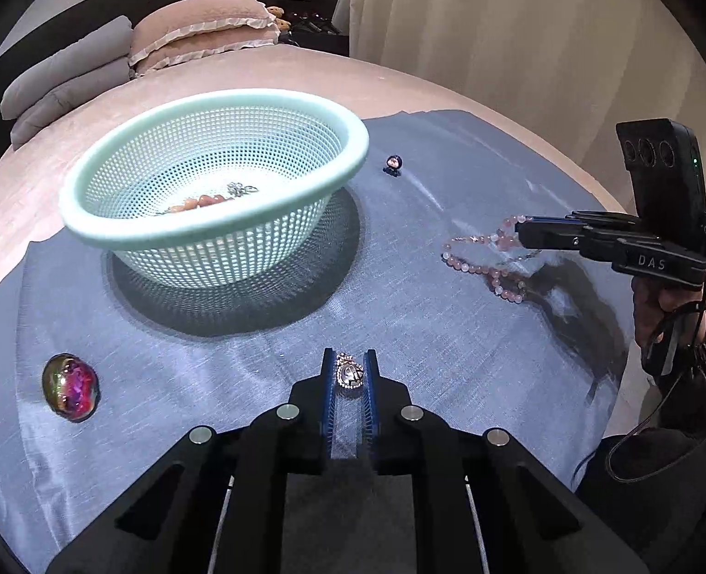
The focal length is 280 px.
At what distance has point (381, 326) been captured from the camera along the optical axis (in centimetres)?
17.3

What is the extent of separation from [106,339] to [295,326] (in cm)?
13.1

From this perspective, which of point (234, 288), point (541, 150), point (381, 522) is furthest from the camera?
point (541, 150)

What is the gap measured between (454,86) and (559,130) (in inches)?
20.39

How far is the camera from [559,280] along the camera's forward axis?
22.4 centimetres

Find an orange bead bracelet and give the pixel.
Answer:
[201, 202]

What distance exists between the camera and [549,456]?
13.1cm

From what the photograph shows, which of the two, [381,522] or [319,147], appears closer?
[381,522]

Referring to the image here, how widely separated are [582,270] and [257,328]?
1.065 ft

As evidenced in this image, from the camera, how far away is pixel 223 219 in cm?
9.2

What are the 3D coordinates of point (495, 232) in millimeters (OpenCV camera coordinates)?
(138, -53, 248)

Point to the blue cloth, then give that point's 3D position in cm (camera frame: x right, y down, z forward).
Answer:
[440,337], at (5.6, 3.2, 17.3)

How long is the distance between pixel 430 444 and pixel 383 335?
0.343ft

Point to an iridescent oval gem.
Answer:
[70,387]

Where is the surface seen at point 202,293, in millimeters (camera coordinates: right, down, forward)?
(-95, 4, 162)

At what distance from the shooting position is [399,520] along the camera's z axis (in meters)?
0.105

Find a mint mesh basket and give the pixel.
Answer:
(117, 228)

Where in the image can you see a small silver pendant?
(349,376)

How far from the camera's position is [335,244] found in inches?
8.07

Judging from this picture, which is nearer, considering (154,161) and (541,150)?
(154,161)

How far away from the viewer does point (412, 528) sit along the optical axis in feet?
0.334

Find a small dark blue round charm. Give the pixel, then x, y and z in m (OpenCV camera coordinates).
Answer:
(393, 163), at (0.040, -0.121, 0.259)

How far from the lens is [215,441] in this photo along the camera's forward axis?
6.3cm
